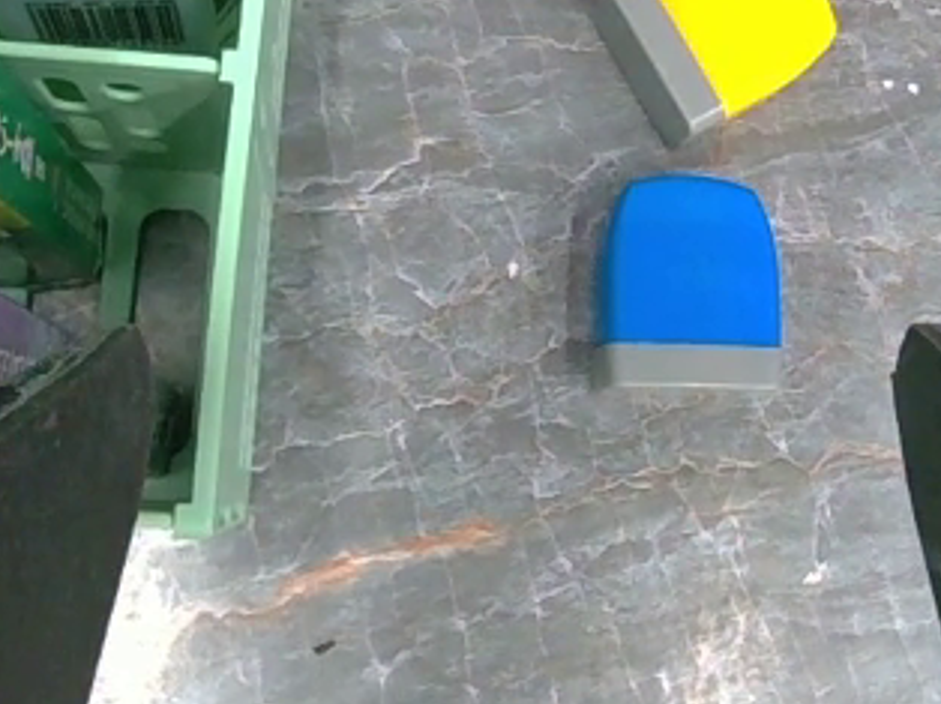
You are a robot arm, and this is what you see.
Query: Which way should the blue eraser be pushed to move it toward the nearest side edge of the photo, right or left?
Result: Right.
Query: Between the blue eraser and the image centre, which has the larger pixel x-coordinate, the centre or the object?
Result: The object.
